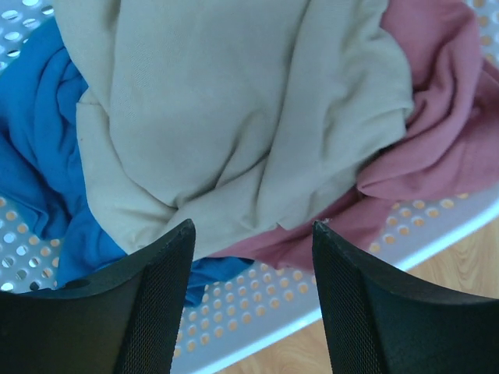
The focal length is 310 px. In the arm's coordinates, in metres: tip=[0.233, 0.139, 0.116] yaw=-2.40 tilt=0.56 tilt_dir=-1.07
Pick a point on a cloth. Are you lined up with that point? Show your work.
Cloth: pixel (231, 116)
Going straight down, the gripper lands at: (244, 204)
Error right in the image: about -0.007 m
Error up in the image: about 0.051 m
Image right, in the arm's axes = (cos(yaw), sin(yaw)) = (cos(-2.40), sin(-2.40)) = (-0.737, -0.675)
Image up, in the arm's axes = (-sin(yaw), cos(yaw)) = (0.675, -0.737)
Move = error right * image right + error up * image up = -0.007 * (-0.737, -0.675) + 0.051 * (0.675, -0.737) = (0.040, -0.033) m
Goal = tip + move = (0.233, 0.139) + (0.040, -0.033) = (0.273, 0.106) m
Length of the move = sqrt(0.040^2 + (-0.033)^2) = 0.052 m
Lined up (within 0.02 m)? 0.052 >= 0.02, so no
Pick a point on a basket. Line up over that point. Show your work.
Basket: pixel (248, 312)
Going straight down, the gripper lands at: (244, 204)
Error right in the image: about 0.003 m
Error up in the image: about -0.088 m
Image right, in the arm's axes = (cos(yaw), sin(yaw)) = (cos(-2.40), sin(-2.40)) = (-0.737, -0.675)
Image up, in the arm's axes = (-sin(yaw), cos(yaw)) = (0.675, -0.737)
Move = error right * image right + error up * image up = 0.003 * (-0.737, -0.675) + (-0.088) * (0.675, -0.737) = (-0.062, 0.063) m
Goal = tip + move = (0.233, 0.139) + (-0.062, 0.063) = (0.171, 0.202) m
Length of the move = sqrt((-0.062)^2 + 0.063^2) = 0.088 m
Lined up before moving (within 0.02 m)? 0.088 >= 0.02, so no
